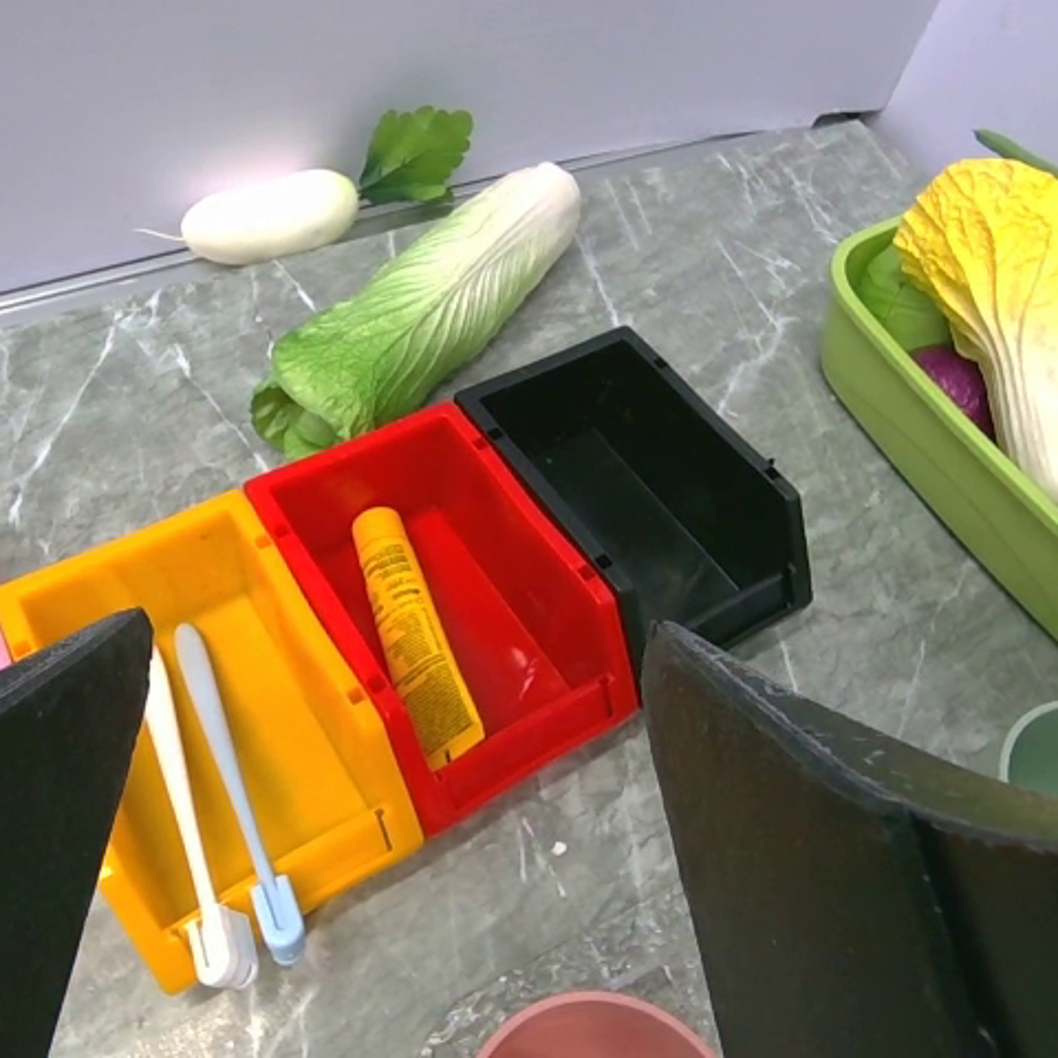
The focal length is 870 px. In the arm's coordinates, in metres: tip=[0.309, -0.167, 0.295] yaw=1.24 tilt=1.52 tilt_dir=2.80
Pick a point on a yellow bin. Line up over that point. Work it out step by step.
Yellow bin: pixel (327, 787)
Going straight down, the gripper lands at: (369, 958)
Gap right in the image ~ -0.024 m
Gap up in the image ~ 0.071 m
Image right, in the arm's axes = (cos(yaw), sin(yaw)) = (cos(1.24), sin(1.24)) = (0.325, 0.946)
Image up, in the arm's axes = (-sin(yaw), cos(yaw)) = (-0.946, 0.325)
Move = gap right * image right + gap up * image up = -0.024 * (0.325, 0.946) + 0.071 * (-0.946, 0.325) = (-0.075, 0.000) m
Target = tip + move = (0.309, -0.167) + (-0.075, 0.000) = (0.234, -0.167) m
Length of the move = sqrt((-0.075)**2 + 0.000**2) = 0.075 m
Lined up already (within 0.02 m)? 0.075 >= 0.02, so no
